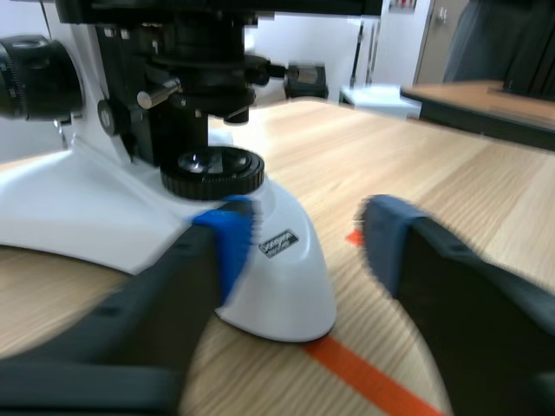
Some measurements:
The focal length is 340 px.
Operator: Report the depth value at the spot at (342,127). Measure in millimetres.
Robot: Depth: 597 millimetres.
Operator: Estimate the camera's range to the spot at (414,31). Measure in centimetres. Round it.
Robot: Roughly 248 centimetres.
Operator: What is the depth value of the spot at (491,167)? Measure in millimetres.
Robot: 461 millimetres from the camera.
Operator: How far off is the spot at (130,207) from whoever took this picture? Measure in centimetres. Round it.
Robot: Approximately 21 centimetres.
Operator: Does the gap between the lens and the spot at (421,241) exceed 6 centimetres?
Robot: Yes
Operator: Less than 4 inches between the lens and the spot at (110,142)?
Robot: No
